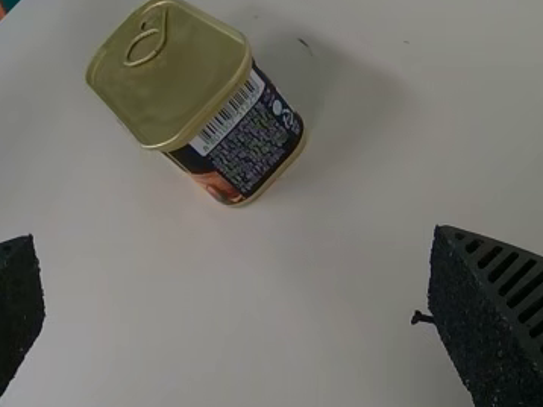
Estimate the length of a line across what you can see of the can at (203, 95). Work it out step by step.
Physical span ≈ 5.1 cm
Edge pixels: (150, 149), (249, 50)
Span in pixels = √((249 − 150)² + (149 − 50)²) = 140 px
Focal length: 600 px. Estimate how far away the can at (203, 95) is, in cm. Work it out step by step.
Depth = focal length × physical span / span in pixels = 600 × 5.1 / 140 = 21.9 cm
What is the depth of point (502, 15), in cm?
22.6
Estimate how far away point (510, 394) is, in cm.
8.9
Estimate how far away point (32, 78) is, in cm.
44.7
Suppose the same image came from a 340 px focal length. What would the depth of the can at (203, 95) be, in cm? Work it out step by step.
Depth = focal length × physical span / span in pixels = 340 × 5.1 / 140 = 12.4 cm
